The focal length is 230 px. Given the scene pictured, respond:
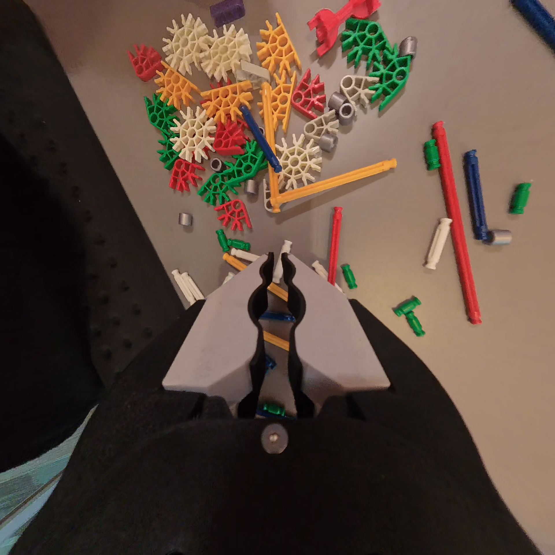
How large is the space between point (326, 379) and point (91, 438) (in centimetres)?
5.8

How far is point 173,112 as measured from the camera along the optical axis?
18.7 centimetres

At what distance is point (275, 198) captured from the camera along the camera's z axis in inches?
6.26

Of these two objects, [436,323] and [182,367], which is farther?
[436,323]

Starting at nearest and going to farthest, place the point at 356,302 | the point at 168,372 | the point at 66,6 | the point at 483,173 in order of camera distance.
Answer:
1. the point at 168,372
2. the point at 356,302
3. the point at 483,173
4. the point at 66,6

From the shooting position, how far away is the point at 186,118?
17.2 centimetres

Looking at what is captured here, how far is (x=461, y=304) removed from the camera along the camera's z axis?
0.513ft

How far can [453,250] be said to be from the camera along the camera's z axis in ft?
0.506

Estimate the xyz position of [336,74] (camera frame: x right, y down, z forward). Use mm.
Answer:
(40, -139, 159)

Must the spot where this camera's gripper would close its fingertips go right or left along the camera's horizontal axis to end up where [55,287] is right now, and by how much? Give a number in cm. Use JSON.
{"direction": "left", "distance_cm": 19.4}

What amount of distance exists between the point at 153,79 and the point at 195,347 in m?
0.226

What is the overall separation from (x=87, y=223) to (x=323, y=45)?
0.218 m

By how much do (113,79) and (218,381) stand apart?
264 mm

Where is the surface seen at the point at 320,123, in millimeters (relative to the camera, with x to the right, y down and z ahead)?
(30, -108, 163)

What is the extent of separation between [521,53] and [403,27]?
70mm

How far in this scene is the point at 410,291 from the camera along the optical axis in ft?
0.534

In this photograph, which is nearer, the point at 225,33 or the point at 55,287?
the point at 225,33

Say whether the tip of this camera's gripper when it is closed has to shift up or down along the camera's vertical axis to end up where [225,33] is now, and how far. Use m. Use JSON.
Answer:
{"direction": "up", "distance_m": 0.158}

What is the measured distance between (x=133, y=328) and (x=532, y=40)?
32.7 cm

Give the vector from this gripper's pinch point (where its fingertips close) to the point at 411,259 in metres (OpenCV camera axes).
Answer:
(0.092, 0.002, 0.008)

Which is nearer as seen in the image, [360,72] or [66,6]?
[360,72]

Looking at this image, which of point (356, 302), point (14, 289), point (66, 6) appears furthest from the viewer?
point (66, 6)

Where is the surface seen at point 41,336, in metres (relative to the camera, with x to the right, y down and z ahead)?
(-0.182, 0.046, 0.180)

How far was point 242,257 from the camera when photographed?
18.3 centimetres

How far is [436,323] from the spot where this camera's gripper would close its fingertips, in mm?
119

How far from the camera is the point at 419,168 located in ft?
0.506

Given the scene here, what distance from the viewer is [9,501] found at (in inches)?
71.87
